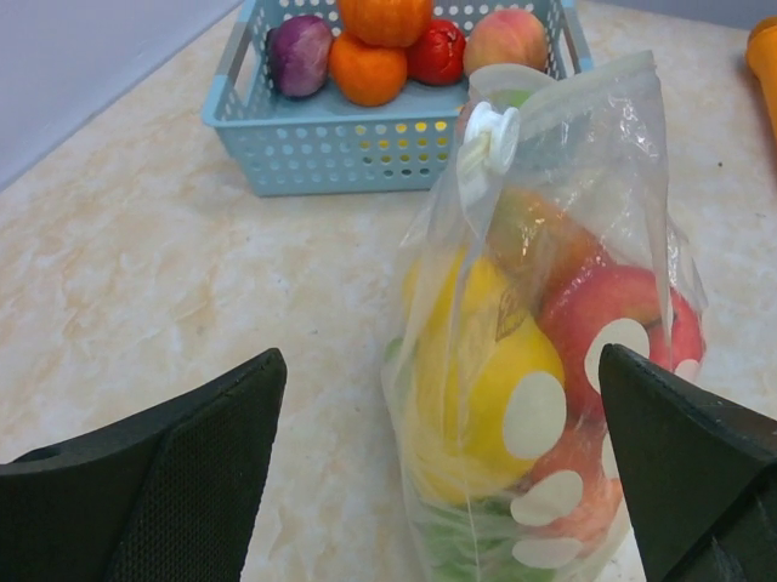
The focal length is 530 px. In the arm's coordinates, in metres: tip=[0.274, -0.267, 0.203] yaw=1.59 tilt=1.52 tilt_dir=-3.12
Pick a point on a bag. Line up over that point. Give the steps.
Bag: pixel (544, 263)
Spot straight below the gripper: (454, 430)
Error right in the picture ≈ 0.035 m
Error up in the picture ≈ 0.049 m
Picture right, in the arm's axes = (cos(yaw), sin(yaw)) = (cos(1.59), sin(1.59)) = (-0.019, 1.000)
Picture up, in the arm's axes = (-sin(yaw), cos(yaw)) = (-1.000, -0.019)
Move = error right * picture right + error up * picture up = 0.035 * (-0.019, 1.000) + 0.049 * (-1.000, -0.019) = (-0.050, 0.034) m
Goal = tip + move = (0.274, -0.267) + (-0.050, 0.034) = (0.224, -0.233) m
Length of the move = sqrt((-0.050)^2 + 0.034^2) = 0.060 m
Lined up already (within 0.02 m)? 0.060 >= 0.02, so no
